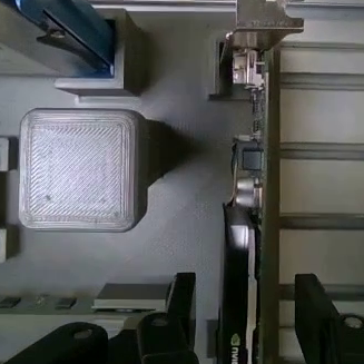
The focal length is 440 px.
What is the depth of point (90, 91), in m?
0.213
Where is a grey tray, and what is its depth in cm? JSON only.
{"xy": [179, 178], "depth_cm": 23.8}
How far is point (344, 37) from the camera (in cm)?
24.8
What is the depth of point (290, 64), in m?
0.247
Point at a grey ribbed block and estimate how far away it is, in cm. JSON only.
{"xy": [80, 170], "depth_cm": 9.8}
